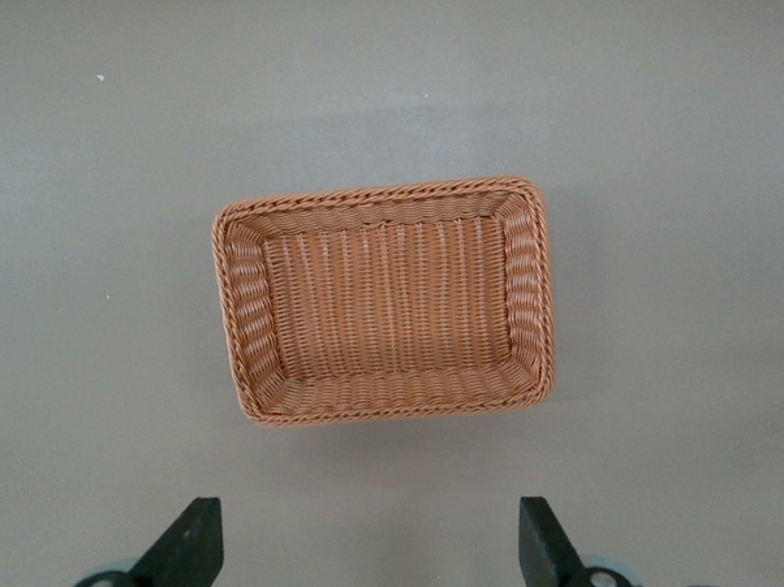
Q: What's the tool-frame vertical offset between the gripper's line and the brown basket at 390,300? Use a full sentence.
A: The TCP, moving up or down in the tool frame to center on the brown basket at 390,300, needs to go 0.046 m up.
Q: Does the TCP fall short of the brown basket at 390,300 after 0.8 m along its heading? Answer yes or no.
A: No.
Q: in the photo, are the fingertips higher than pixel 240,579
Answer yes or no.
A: Yes.
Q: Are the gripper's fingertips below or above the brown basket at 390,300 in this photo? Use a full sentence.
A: In the photo, the gripper's fingertips are below the brown basket at 390,300.
